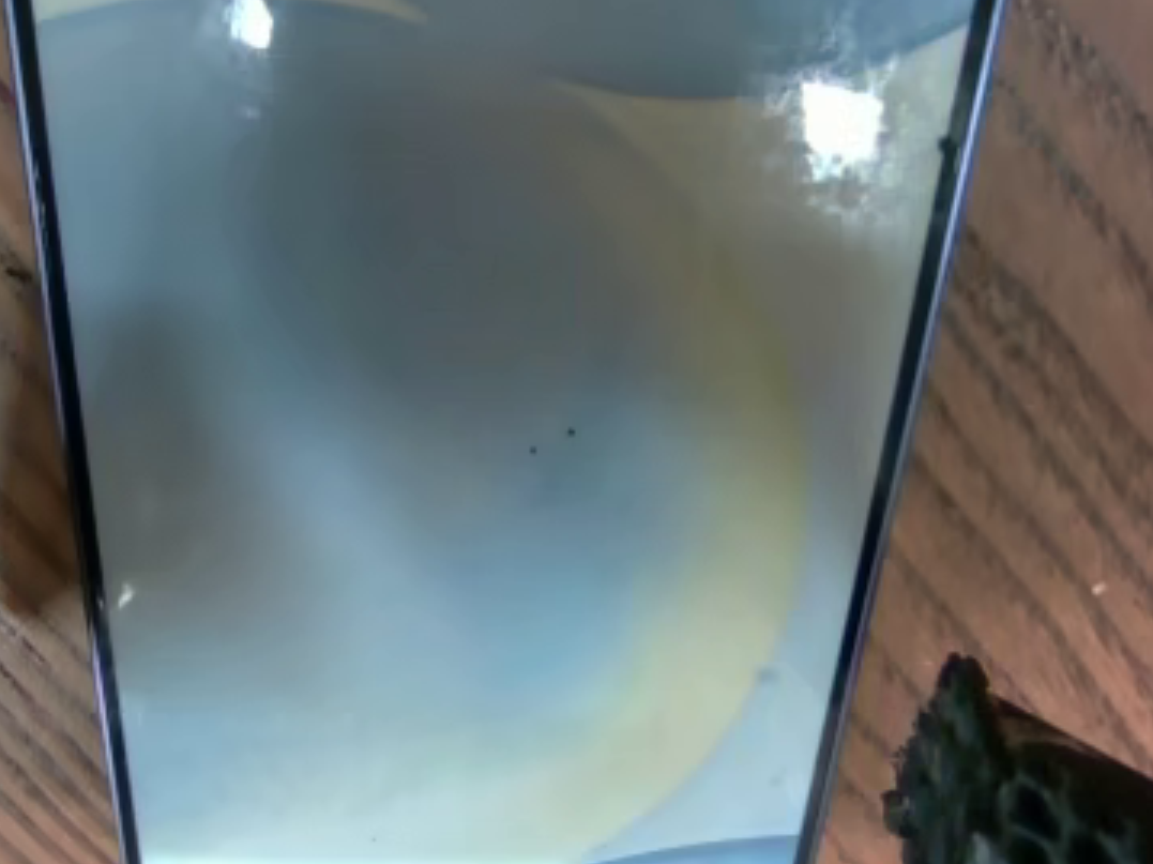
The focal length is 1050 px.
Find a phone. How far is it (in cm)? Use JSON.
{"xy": [492, 338], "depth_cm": 8.8}
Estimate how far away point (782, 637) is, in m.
0.100
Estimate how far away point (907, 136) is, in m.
0.081
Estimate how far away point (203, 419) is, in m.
0.091
